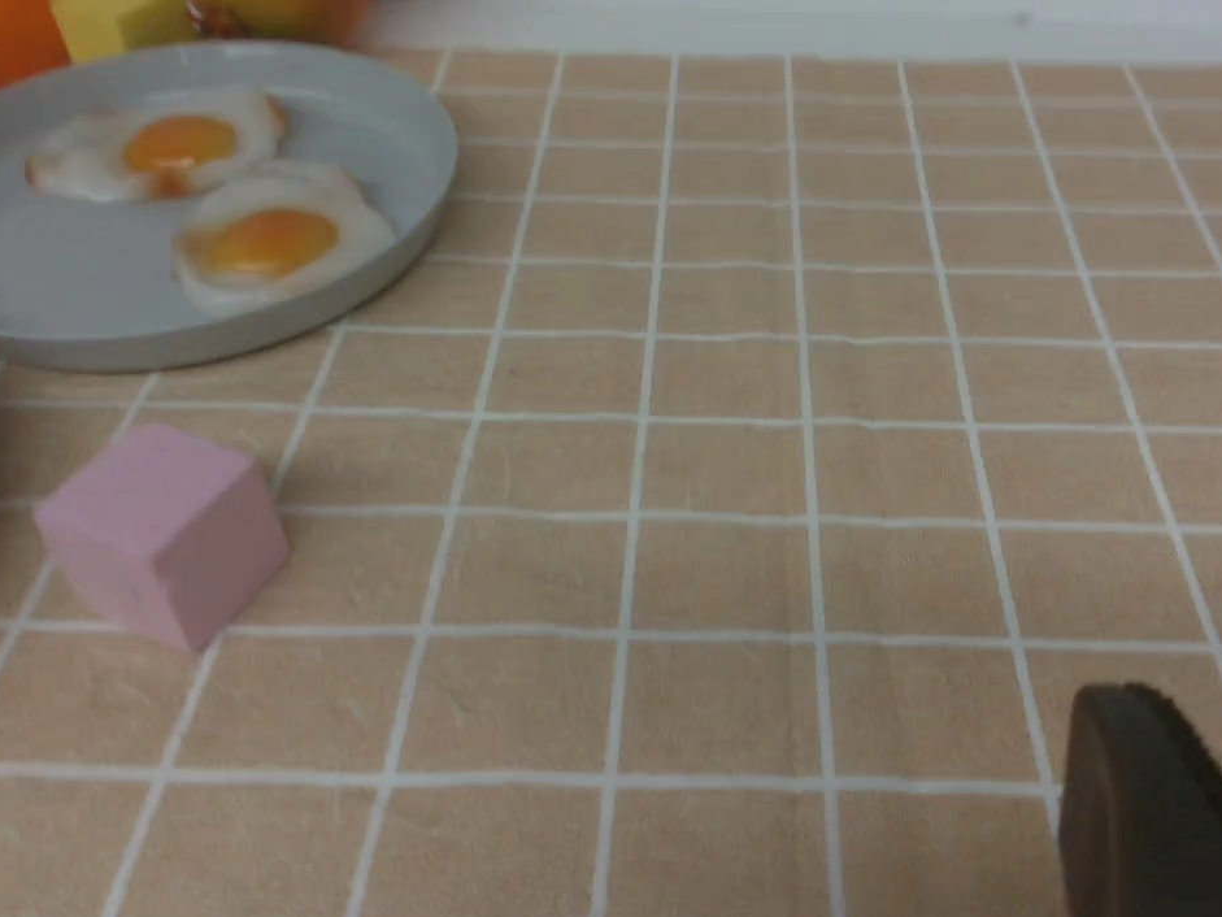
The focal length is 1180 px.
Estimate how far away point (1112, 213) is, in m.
0.42
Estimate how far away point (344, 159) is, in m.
0.43
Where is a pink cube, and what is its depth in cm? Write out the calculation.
Position in the image: (160, 527)
Endpoints: (90, 608), (243, 455)
Apparent span = sqrt((243 - 90)^2 + (608 - 455)^2) = 216 px
Actual span: about 5.2 cm
Distance from the camera = focal length * actual span / apparent span = 1180 * 5.2 / 216 = 28.4 cm
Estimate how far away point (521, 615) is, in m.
0.29
